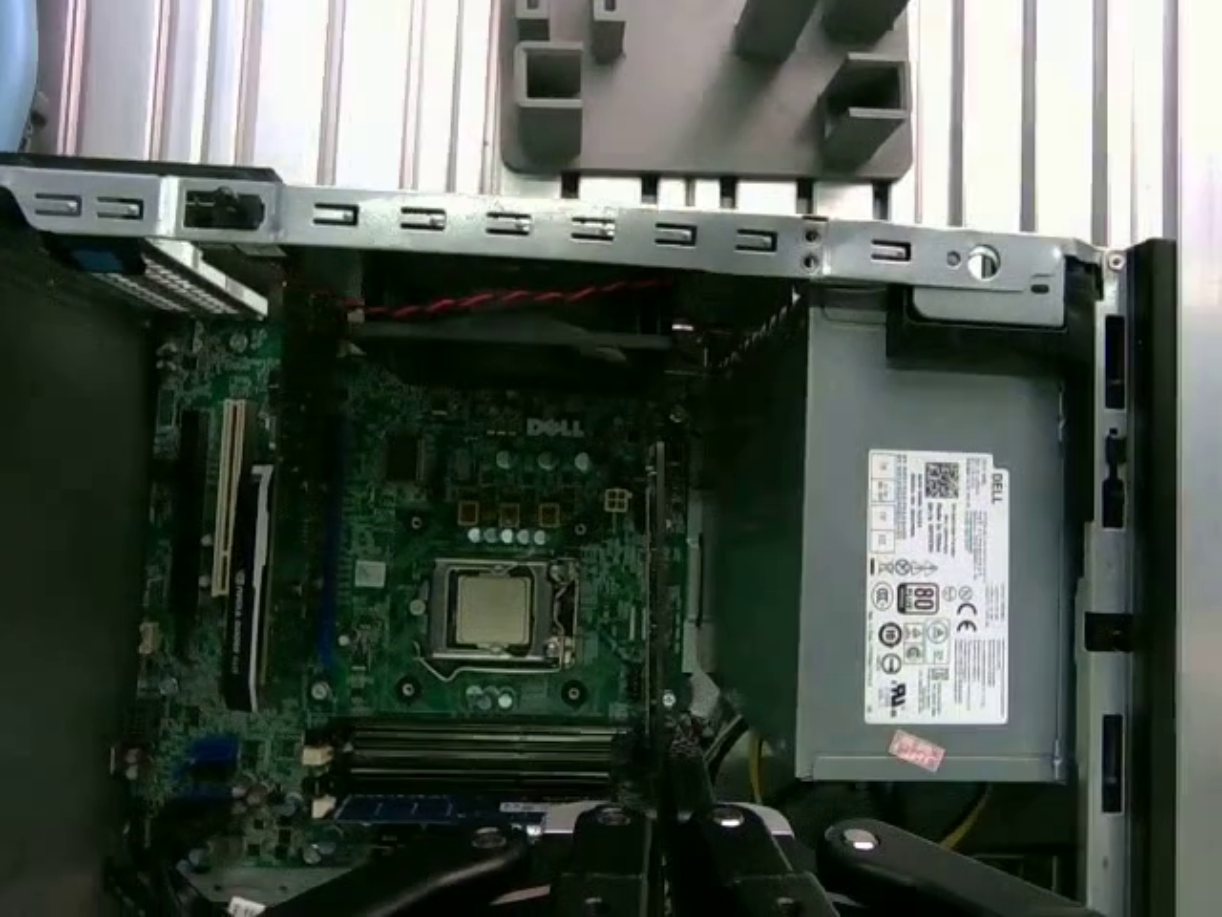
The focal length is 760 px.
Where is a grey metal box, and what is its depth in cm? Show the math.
Location: (821, 400)
Edge pixels: (890, 363), (890, 778)
Size in pixels = 778 - 363 = 415 px
Actual size ≈ 11.8 cm
Depth = focal length · actual size / size in pixels = 760 · 11.8 / 415 = 21.6 cm
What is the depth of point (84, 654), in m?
0.30
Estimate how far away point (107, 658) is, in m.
0.32
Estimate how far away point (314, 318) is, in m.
0.30
